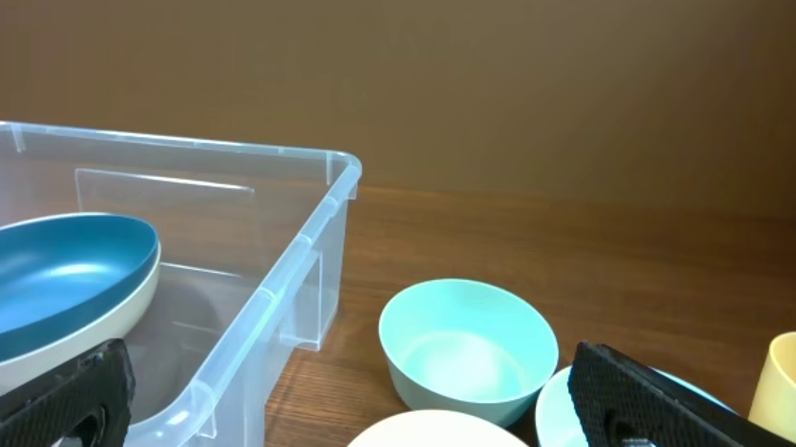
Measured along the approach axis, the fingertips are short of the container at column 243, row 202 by 11.6 in.
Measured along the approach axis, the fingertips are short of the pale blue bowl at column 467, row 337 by 8.4 in.
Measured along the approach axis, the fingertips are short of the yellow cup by 3.9 in.
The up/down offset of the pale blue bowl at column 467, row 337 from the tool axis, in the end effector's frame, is 7.2 in down.
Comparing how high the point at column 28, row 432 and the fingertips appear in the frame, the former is lower.
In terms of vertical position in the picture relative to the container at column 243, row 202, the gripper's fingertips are further down.
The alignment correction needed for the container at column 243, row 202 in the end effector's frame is 4.2 in left and 4.1 in down.
